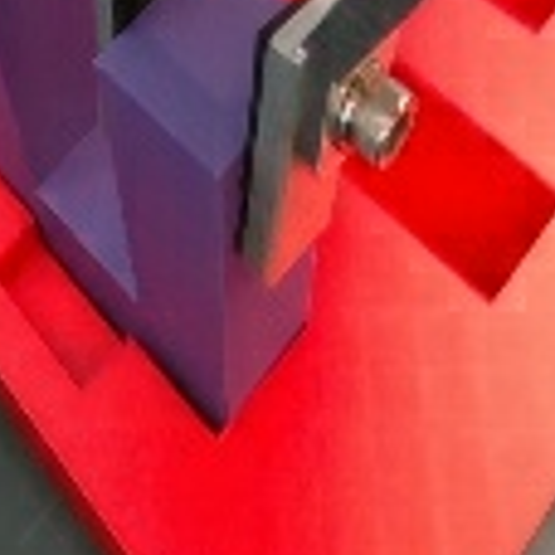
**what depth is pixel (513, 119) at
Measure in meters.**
Close to 0.227 meters.

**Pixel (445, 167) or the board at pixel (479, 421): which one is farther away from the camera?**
Pixel (445, 167) is more distant.

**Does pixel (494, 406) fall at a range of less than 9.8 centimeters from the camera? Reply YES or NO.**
NO.

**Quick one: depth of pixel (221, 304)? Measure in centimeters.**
The camera is 15.1 centimeters from pixel (221, 304).

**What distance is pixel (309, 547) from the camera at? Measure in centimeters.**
It's about 17.4 centimeters away.

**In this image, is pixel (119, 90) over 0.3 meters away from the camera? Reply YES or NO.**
NO.

